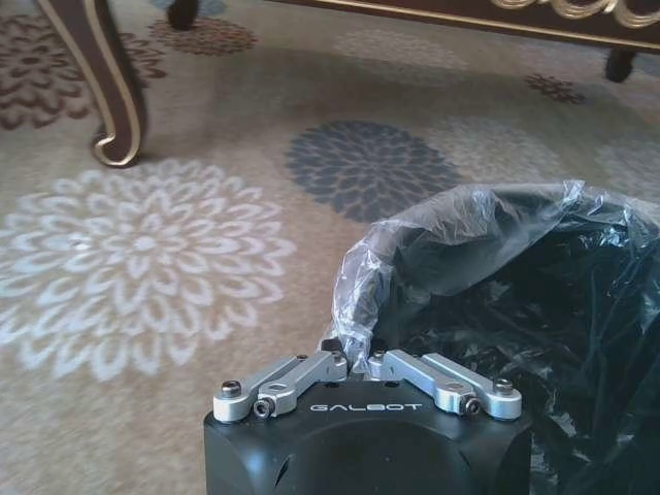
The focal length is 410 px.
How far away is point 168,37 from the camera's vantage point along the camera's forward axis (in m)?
1.14

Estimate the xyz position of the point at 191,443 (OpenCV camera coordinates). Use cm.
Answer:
(-15.2, 20.9, 44.1)

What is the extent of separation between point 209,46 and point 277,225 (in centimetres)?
73.9

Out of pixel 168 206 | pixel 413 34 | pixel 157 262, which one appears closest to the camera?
pixel 157 262

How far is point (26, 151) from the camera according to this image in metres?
0.73

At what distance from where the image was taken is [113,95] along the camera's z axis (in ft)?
2.11

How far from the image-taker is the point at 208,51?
1.12 meters

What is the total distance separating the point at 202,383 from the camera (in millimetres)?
489

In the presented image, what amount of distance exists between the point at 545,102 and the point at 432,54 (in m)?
0.40

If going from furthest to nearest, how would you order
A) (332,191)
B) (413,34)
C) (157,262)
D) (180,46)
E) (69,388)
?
1. (413,34)
2. (180,46)
3. (332,191)
4. (157,262)
5. (69,388)

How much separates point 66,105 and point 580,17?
960 mm

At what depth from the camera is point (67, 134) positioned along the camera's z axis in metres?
0.78

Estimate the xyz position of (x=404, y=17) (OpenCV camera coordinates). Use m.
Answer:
(0.110, -0.349, 0.597)

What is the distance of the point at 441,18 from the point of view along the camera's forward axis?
0.60 m

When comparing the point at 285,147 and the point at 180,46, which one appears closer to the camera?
the point at 285,147

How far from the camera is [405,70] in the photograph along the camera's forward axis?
1239 mm

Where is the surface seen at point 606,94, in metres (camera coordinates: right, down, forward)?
(0.940, -0.540, 1.368)

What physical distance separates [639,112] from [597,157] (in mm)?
442

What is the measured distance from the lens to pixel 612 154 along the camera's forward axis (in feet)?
3.50

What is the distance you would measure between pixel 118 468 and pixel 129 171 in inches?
19.91

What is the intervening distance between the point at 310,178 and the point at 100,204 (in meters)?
0.37

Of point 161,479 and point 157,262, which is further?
point 157,262

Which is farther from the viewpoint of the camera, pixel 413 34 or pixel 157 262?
pixel 413 34
